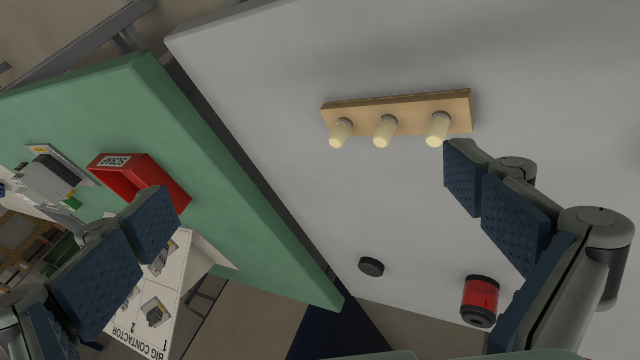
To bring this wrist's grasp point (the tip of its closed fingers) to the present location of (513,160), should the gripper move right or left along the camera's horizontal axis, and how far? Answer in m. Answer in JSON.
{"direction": "right", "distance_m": 0.081}

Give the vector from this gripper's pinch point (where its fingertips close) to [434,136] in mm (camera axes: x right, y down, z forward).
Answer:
(105, -39, 115)

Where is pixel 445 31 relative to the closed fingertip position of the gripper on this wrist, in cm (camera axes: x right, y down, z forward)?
(10.5, -11.8, 9.1)

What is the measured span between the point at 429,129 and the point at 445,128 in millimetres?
14

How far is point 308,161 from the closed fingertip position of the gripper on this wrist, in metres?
0.302

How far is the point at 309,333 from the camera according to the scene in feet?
9.014

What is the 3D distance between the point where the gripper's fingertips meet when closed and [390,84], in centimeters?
19.0

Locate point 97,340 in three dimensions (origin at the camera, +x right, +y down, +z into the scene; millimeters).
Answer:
(-4929, 3556, 7418)

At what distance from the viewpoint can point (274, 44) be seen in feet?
1.107

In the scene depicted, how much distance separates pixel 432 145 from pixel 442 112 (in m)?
0.033

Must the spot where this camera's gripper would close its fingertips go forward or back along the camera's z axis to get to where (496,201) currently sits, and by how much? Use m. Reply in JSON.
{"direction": "back", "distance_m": 0.054}

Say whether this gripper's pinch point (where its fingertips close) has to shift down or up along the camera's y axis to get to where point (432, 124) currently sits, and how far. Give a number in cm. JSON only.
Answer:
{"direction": "up", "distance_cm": 5.1}

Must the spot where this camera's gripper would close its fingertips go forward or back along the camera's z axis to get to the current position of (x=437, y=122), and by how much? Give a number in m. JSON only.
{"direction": "forward", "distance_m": 0.122}

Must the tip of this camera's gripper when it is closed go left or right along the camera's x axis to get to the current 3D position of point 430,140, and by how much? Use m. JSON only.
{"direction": "right", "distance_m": 0.103}

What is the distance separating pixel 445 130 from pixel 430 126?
0.013 metres

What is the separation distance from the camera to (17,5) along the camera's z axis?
1.870 metres

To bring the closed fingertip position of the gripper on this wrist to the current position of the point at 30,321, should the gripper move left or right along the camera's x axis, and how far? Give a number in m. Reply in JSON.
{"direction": "left", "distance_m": 0.071}

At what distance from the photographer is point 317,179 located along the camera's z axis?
0.497 metres

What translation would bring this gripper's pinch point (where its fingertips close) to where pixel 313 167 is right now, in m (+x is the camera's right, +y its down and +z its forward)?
(-0.002, -0.020, 0.307)

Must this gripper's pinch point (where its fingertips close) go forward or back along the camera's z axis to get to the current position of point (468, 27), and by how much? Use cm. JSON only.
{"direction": "forward", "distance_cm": 8.2}
